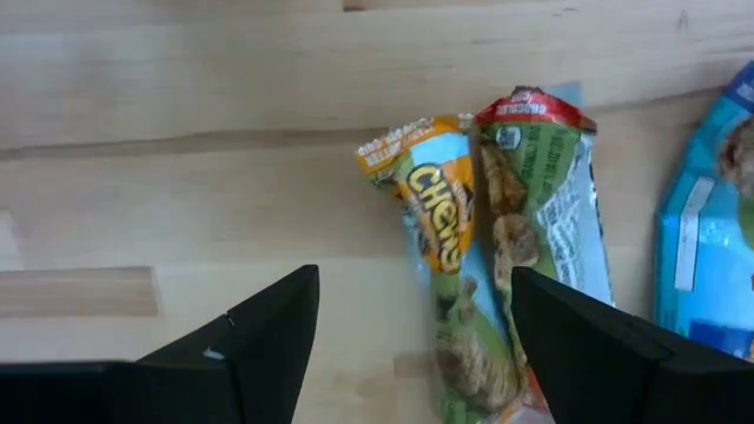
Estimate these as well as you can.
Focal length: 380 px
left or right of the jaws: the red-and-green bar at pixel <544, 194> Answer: Right
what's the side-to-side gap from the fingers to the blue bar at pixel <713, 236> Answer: 10.5 cm to the right
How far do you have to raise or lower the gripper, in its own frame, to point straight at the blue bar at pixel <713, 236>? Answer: 0.4 cm up
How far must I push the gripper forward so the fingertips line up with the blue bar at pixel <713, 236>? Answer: 2.4 cm
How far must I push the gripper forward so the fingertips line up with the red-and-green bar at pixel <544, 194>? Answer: 2.0 cm
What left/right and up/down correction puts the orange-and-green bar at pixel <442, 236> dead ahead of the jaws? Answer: 0.9 cm to the right / 0.8 cm up
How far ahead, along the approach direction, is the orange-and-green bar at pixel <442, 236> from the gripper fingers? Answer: 1.4 cm
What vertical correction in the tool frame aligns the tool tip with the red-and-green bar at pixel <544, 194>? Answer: 2.0 cm up
